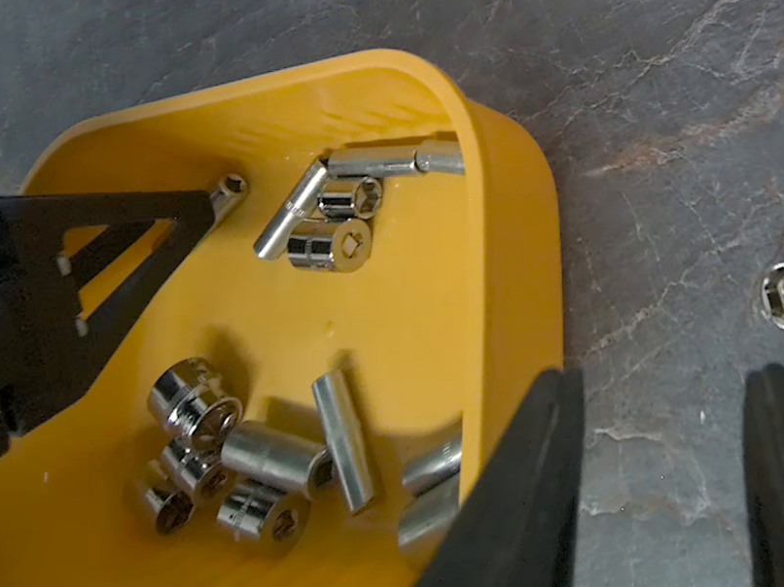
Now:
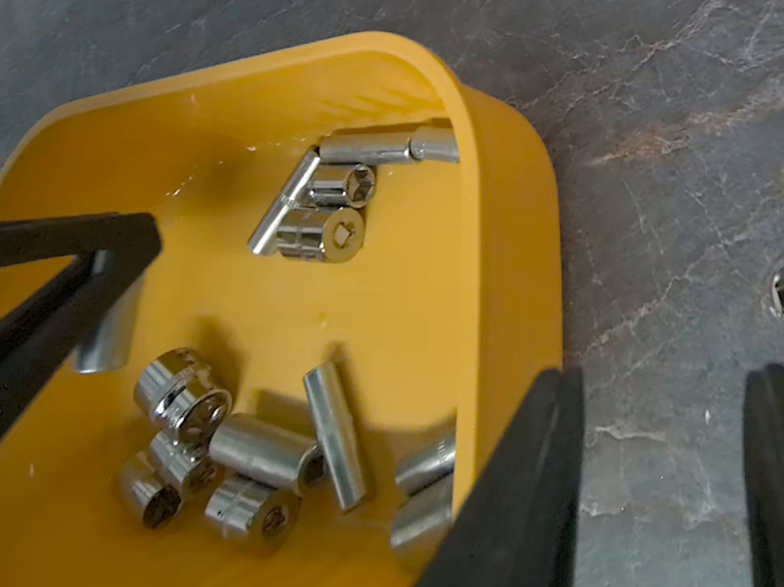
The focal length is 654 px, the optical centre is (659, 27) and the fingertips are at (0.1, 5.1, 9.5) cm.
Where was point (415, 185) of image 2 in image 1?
[421, 196]
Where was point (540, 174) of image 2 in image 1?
[541, 185]
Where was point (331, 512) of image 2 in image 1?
[339, 515]
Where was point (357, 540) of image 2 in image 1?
[365, 542]
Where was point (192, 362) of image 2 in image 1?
[203, 371]
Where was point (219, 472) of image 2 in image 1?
[230, 478]
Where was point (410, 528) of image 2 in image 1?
[417, 527]
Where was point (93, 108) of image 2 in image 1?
[108, 125]
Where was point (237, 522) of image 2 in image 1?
[249, 526]
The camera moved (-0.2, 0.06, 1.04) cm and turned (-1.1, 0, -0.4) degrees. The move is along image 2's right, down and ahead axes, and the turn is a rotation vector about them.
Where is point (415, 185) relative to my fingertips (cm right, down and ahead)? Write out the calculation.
Same point in image 1: (421, 196)
Lens distortion: small
Corrected for the turn = (421, 196) rotated by (1.1, 0, 0.4) degrees = (421, 181)
Parallax in x = 421 - 415 = 6 px, too small to triangulate
Estimated depth ≈ 25.6 cm
Right of the camera ≈ -9.5 cm
Down from the camera ≈ 5.8 cm
Offset = (right, down, depth) - fingertips = (-9.5, 5.8, 25.6) - (0.1, 5.1, 9.5) = (-9.6, 0.7, 16.1) cm
Between the fingers? no
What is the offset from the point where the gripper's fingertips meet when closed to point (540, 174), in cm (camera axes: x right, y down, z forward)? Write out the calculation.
Same point in image 1: (541, 185)
Lens distortion: small
Corrected for the turn = (541, 185) rotated by (1.1, 0, 0.4) degrees = (540, 171)
Parallax in y = 171 - 174 = -3 px, too small to triangulate
Estimated depth ≈ 21.5 cm
Right of the camera ≈ -3.9 cm
Down from the camera ≈ 4.5 cm
Offset = (right, down, depth) - fingertips = (-3.9, 4.5, 21.5) - (0.1, 5.1, 9.5) = (-4.0, -0.6, 12.0) cm
Between the fingers? no
